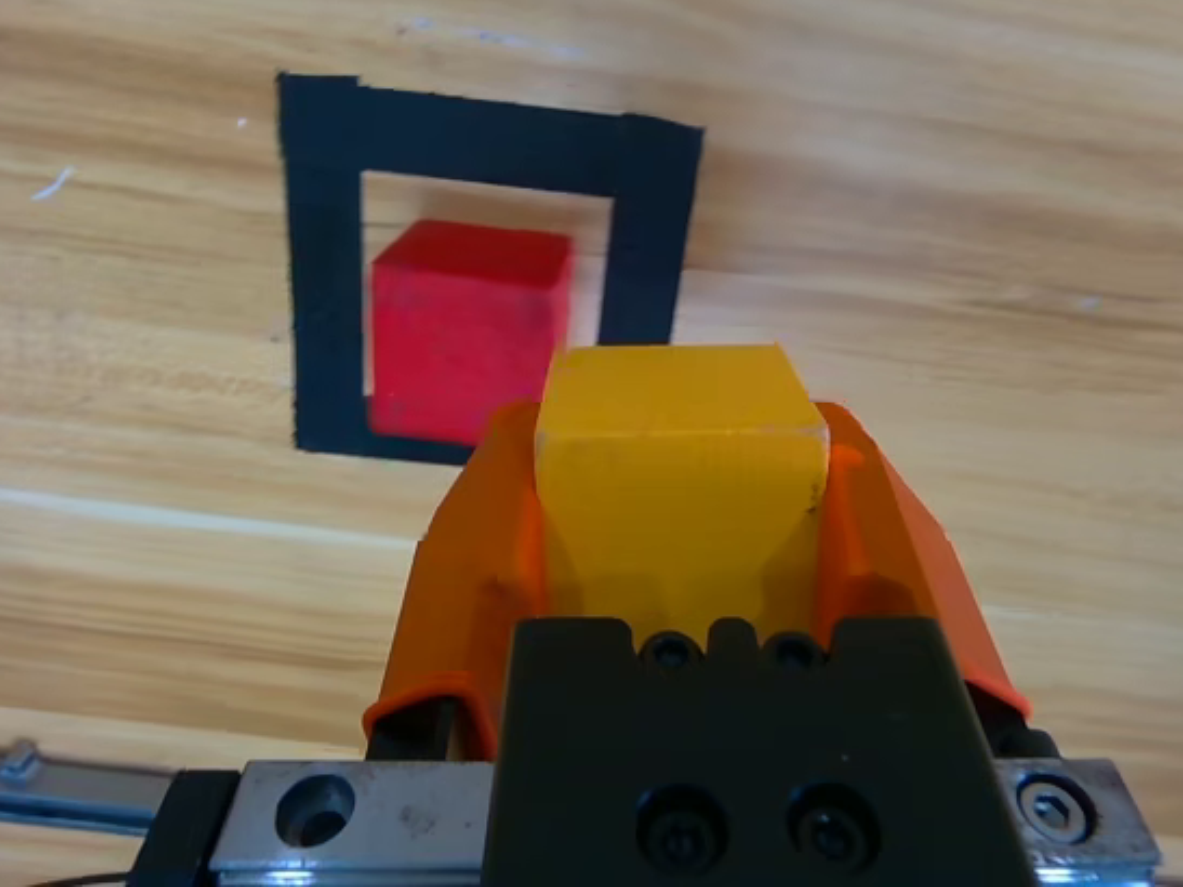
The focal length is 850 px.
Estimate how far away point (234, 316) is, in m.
0.226
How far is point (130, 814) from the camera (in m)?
0.290
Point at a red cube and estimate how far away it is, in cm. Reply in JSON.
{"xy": [470, 301], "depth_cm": 17.8}
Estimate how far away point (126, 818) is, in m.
0.290
